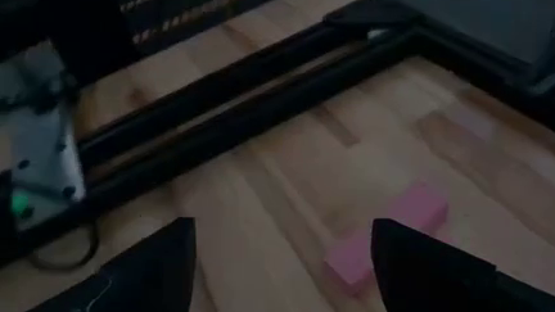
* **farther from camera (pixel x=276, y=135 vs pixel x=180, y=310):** Pixel x=276, y=135
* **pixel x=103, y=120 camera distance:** 35.8 centimeters
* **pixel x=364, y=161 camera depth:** 27.7 centimeters
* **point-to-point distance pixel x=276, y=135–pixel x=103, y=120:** 16.2 centimeters
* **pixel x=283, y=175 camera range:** 28.2 centimeters
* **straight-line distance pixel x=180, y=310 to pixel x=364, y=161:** 20.6 centimeters
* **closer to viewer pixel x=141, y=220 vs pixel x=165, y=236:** Pixel x=165, y=236
